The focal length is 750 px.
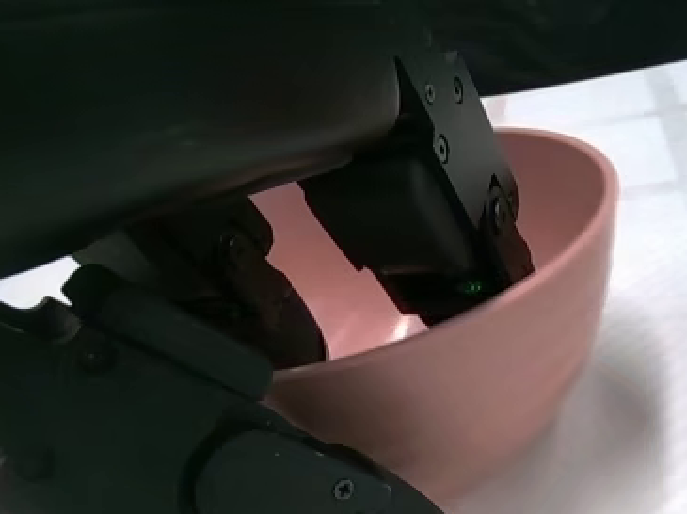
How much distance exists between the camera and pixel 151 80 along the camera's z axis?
6.8 centimetres

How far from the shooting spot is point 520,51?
0.789 m

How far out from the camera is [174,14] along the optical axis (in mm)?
69

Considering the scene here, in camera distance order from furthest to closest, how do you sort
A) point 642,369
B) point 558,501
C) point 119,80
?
point 642,369 > point 558,501 > point 119,80

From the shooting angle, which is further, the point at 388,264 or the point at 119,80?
the point at 388,264

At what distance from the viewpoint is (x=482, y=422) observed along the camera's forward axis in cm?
13.2

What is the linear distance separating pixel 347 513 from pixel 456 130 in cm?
6.3

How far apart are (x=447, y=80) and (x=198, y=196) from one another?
0.059m

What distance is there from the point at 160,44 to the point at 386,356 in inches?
2.54

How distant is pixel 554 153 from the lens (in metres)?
0.181

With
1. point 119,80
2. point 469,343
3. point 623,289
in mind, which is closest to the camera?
point 119,80

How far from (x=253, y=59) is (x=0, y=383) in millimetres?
41

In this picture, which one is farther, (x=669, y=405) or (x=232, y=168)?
(x=669, y=405)

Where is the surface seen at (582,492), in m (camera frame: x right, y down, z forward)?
(0.051, 0.051, 0.153)

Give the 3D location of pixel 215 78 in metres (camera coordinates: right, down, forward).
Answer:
(-0.012, -0.016, 0.072)

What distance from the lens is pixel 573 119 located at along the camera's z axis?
1.243 feet

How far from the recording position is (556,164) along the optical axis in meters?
0.181

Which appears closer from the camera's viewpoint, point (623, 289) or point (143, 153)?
point (143, 153)

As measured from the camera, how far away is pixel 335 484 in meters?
0.095

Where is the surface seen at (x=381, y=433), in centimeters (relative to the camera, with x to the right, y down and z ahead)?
(0.7, 3.1, 12.7)

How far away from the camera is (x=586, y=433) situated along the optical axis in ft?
0.553

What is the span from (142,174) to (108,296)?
0.023 m

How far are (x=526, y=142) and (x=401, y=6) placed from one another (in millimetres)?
89
